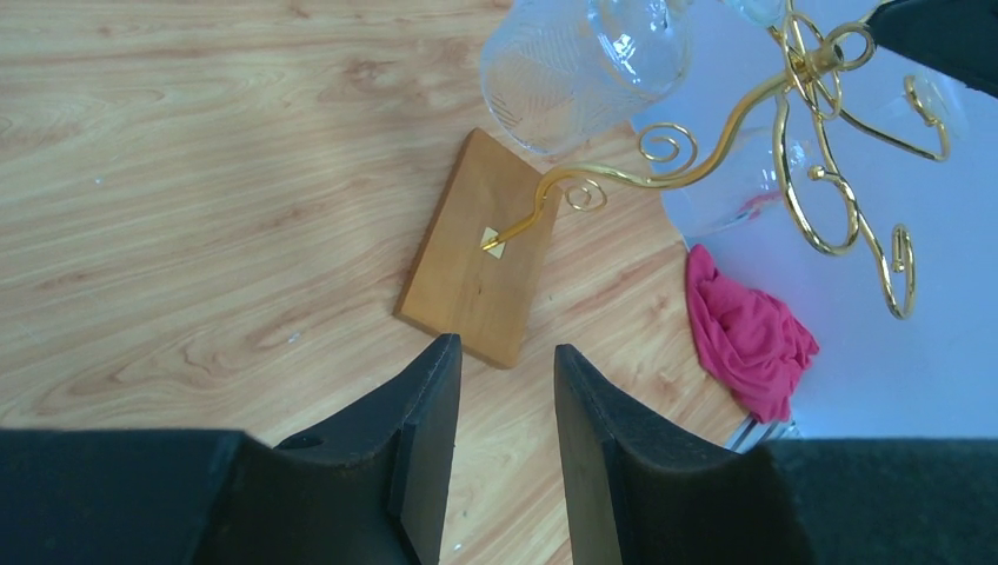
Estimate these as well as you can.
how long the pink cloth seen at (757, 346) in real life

8.3 inches

